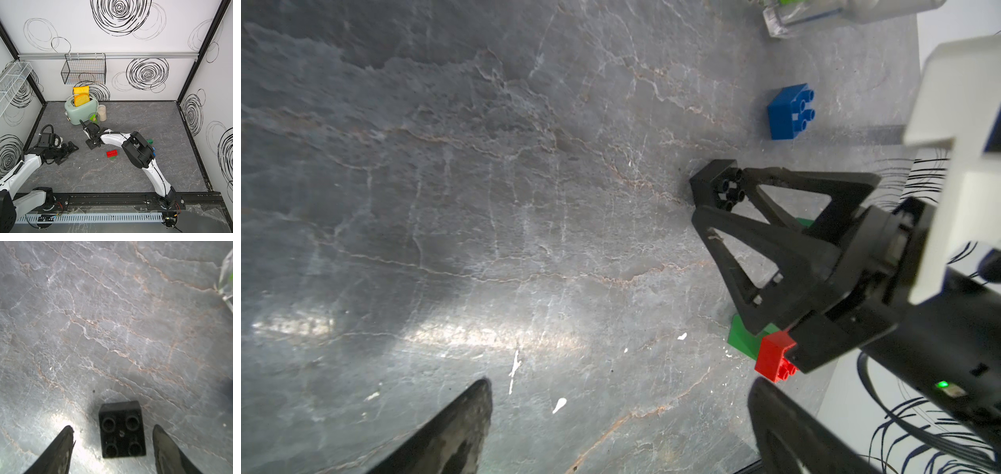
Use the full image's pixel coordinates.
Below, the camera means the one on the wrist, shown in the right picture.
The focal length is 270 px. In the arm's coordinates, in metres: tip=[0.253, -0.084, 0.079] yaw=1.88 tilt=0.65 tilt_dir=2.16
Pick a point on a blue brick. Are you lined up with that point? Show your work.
Blue brick: pixel (791, 111)
Where the gripper would land if lowered vertically: (543, 303)
Gap right in the picture ≈ 0.214 m
Gap up in the picture ≈ 0.107 m
Picture right, in the arm's axes = (cos(yaw), sin(yaw)) = (cos(1.88), sin(1.88)) = (-0.304, 0.953)
Picture up, in the arm's axes = (-sin(yaw), cos(yaw)) = (-0.953, -0.304)
Move = gap right × picture right + gap up × picture up = 0.214 × (-0.304, 0.953) + 0.107 × (-0.953, -0.304) = (-0.167, 0.171) m
New position = tip + move = (0.253, -0.084) + (-0.167, 0.171) = (0.086, 0.087) m
Length of the move = √((-0.167)² + 0.171²) = 0.239 m
Lined up (within 0.02 m)? 0.239 ≥ 0.02, so no
